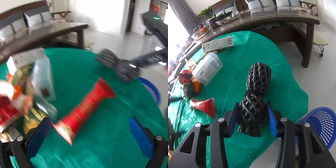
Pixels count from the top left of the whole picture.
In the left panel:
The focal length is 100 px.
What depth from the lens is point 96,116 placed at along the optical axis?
16.0cm

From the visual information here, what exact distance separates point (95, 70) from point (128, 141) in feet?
0.615

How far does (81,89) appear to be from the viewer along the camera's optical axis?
207mm

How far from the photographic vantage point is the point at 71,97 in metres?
0.192

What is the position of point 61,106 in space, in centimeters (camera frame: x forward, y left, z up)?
(17.6, 4.2, -4.2)

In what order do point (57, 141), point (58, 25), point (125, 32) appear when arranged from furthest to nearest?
1. point (125, 32)
2. point (58, 25)
3. point (57, 141)

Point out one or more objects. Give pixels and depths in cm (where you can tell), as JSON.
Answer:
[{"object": "red can wrapper", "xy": [3, 109]}, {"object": "long red snack wrapper", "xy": [84, 109], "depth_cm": 14.1}]

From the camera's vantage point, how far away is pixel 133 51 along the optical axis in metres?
1.447

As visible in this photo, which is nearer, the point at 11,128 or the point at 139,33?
the point at 11,128

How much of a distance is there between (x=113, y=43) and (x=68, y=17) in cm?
194.7

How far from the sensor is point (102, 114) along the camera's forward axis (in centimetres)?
16.1

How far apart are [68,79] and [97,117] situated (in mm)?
118

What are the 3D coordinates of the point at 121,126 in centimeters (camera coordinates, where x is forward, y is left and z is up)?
(14.2, -6.2, -7.1)

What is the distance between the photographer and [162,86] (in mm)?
854

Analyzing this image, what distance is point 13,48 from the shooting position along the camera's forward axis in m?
0.388

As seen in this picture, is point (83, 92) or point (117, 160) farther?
point (83, 92)

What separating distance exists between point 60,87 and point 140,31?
139.99 inches

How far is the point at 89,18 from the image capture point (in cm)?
217.6
